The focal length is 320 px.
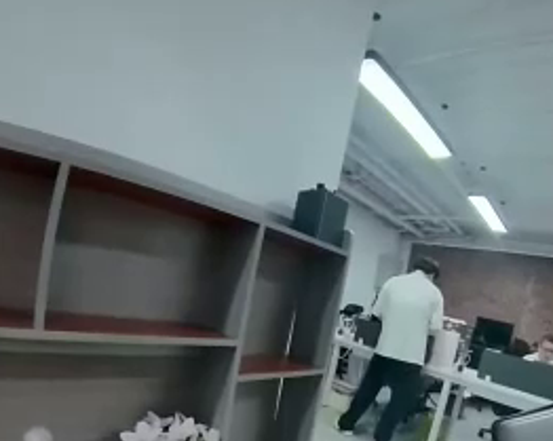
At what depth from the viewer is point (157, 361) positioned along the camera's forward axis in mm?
556

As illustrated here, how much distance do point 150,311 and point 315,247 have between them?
35.2cm

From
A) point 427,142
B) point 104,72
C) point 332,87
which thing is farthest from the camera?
point 427,142

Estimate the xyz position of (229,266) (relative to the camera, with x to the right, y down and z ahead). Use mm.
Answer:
(-91, 85, 601)

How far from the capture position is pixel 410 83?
248.5 cm

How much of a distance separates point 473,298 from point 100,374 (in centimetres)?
533.1

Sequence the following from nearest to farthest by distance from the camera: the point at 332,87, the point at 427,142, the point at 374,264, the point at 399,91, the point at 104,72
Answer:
1. the point at 104,72
2. the point at 332,87
3. the point at 399,91
4. the point at 427,142
5. the point at 374,264

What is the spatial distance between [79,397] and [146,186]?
0.381m

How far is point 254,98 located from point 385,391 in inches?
134.75

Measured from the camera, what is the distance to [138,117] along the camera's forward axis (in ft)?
1.884

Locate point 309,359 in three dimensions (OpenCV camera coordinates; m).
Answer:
(0.074, 0.329, 0.701)

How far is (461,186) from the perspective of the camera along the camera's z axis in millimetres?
3520

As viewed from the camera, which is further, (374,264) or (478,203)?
(374,264)

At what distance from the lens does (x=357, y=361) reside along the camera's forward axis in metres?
3.014

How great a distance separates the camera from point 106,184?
45.7 cm

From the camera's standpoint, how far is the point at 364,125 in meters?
3.229

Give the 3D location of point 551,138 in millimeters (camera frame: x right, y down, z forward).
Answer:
(2323, -873, 2262)

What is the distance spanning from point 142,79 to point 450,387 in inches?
103.04

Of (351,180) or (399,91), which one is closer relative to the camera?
(399,91)

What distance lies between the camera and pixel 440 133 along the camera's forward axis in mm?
2262

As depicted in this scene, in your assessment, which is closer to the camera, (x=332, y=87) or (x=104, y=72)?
(x=104, y=72)

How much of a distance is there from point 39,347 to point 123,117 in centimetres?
40.6

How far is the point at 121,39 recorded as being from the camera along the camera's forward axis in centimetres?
55.8
